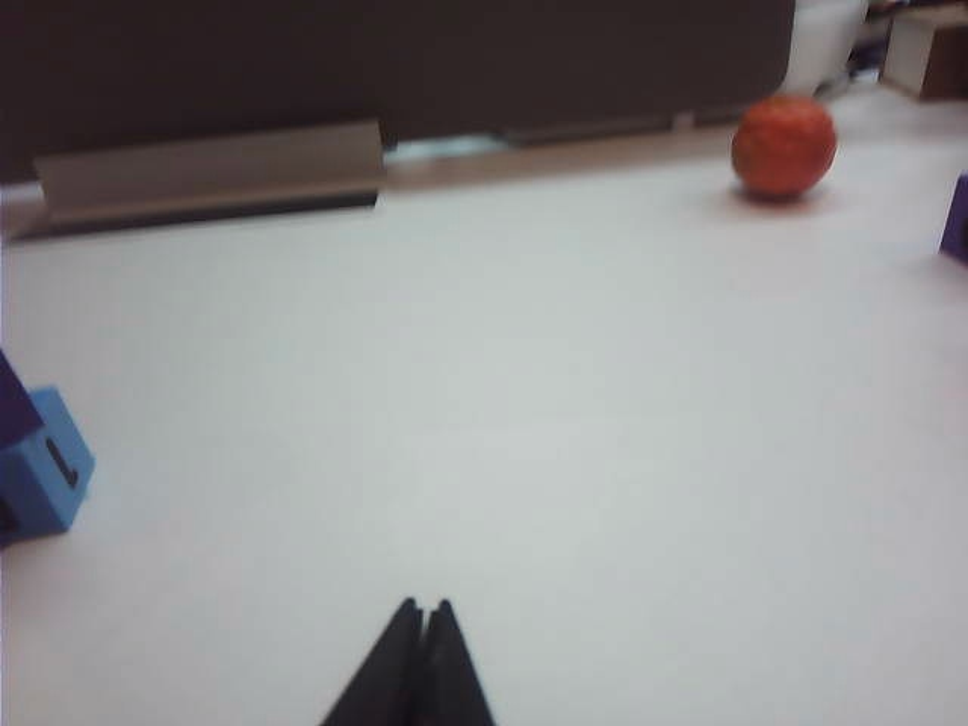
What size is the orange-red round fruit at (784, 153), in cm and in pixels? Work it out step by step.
True size ≈ 7.7 cm
Opposite edges: (784, 96), (784, 197)
Size in pixels = 197 - 96 = 101 px
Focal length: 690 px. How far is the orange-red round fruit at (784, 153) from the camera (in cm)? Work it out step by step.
Depth = focal length · true size / size in pixels = 690 · 7.7 / 101 = 52.6 cm
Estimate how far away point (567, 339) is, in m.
0.425
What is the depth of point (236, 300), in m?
0.520
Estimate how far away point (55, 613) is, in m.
0.289
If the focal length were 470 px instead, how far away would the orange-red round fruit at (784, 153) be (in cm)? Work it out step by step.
Depth = focal length · true size / size in pixels = 470 · 7.7 / 101 = 35.8 cm
